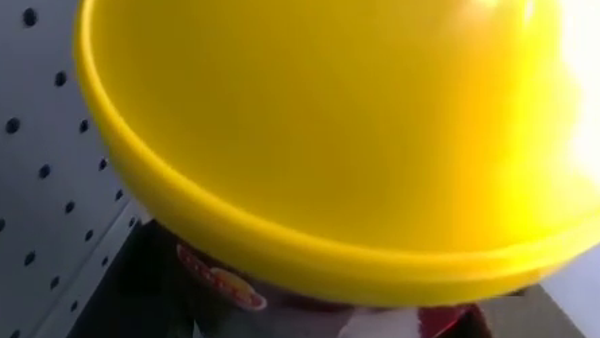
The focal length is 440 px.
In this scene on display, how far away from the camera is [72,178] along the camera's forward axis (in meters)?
0.199

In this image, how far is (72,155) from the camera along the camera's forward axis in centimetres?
19.7

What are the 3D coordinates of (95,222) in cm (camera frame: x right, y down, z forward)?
(-10.4, 2.7, 21.8)

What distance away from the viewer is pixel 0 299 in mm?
175

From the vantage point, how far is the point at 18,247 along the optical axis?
0.179 metres

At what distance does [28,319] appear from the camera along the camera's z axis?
0.190 meters

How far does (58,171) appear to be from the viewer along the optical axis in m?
0.192

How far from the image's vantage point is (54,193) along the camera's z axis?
0.629ft

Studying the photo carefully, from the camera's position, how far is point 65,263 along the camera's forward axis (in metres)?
0.205

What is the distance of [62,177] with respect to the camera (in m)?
0.194

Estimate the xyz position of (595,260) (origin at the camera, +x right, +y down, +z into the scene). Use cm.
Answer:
(16.7, 5.2, 25.8)

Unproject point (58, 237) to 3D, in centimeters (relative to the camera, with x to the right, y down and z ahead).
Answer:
(-11.2, 3.2, 19.9)
